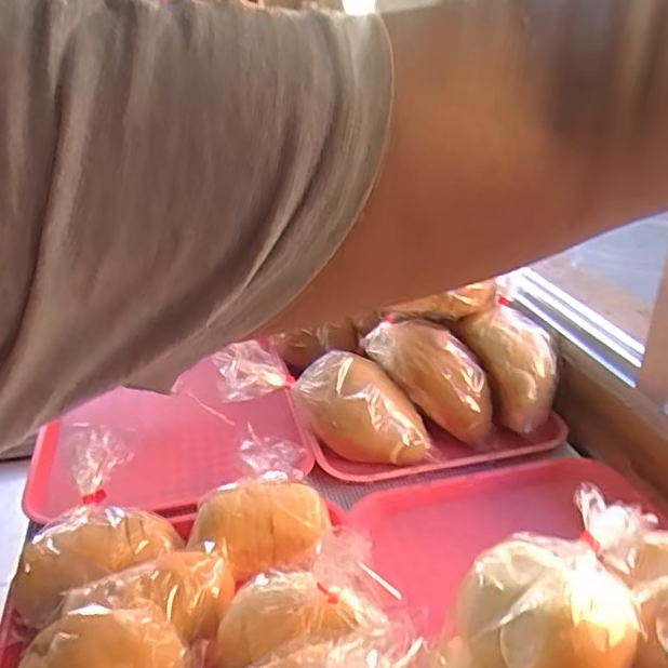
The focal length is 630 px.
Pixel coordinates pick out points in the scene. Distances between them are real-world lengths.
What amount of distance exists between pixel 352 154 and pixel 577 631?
31.5cm

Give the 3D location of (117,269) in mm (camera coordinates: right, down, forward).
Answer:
(-60, -18, 176)

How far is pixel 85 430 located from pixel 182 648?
26.7cm

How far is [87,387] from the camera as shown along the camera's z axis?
0.718 ft

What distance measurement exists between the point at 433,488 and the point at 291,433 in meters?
0.178

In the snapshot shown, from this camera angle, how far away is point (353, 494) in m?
0.669

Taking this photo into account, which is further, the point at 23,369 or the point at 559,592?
the point at 559,592

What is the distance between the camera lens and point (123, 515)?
0.563m

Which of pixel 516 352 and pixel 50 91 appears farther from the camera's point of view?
pixel 516 352

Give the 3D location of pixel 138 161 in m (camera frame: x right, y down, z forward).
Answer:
(-0.050, -0.044, 0.162)

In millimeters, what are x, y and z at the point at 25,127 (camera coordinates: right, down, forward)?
(-76, -51, 156)

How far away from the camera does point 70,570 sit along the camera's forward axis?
518 mm

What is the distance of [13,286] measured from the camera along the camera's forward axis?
0.573 feet

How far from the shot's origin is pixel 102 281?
0.178m

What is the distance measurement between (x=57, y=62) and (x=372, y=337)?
2.168ft

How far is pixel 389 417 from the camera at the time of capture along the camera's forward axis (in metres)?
0.707

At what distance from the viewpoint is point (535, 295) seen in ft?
2.909

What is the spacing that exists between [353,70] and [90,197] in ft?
0.251

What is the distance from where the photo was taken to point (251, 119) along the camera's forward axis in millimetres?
162

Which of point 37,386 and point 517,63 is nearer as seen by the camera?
point 517,63

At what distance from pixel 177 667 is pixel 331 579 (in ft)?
0.387

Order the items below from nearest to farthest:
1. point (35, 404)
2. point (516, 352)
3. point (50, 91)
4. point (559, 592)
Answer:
point (50, 91) < point (35, 404) < point (559, 592) < point (516, 352)

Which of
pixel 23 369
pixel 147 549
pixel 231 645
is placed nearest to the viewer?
pixel 23 369
